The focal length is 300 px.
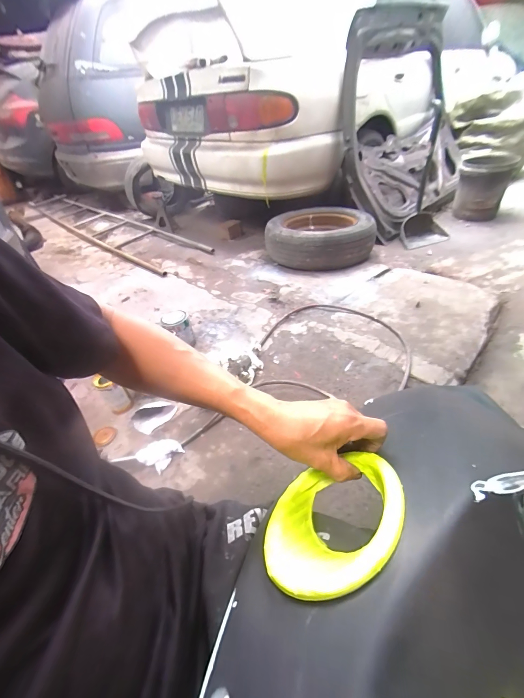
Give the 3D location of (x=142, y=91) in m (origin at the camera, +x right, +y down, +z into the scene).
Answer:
(-0.820, -1.766, 2.056)

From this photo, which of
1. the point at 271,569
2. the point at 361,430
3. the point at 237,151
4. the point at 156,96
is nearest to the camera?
the point at 271,569

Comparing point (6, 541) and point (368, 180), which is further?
point (368, 180)

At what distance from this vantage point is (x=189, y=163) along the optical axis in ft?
6.165

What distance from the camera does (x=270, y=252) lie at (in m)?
1.624

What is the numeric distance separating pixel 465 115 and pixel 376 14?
3.112 ft

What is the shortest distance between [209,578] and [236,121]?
184.0 centimetres

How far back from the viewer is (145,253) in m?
2.069

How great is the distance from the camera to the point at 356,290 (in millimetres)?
1320

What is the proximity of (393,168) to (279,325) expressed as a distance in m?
1.328

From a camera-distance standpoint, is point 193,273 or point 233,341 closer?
point 233,341

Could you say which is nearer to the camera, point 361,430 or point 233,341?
point 361,430

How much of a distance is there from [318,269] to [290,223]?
0.393m

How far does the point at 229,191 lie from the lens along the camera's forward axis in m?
1.847

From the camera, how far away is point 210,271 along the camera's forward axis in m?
1.718

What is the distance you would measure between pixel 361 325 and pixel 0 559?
3.669 feet

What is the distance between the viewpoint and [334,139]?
1684mm

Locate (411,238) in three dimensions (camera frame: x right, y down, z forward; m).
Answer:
(0.879, -0.648, 1.763)

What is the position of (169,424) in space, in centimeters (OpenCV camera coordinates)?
(-27.3, 22.3, 89.1)

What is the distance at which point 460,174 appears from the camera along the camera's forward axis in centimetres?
179.7

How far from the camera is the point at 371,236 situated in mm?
1439

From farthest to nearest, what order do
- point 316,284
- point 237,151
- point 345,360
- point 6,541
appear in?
point 237,151, point 316,284, point 345,360, point 6,541

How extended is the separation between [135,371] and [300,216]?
5.566 feet
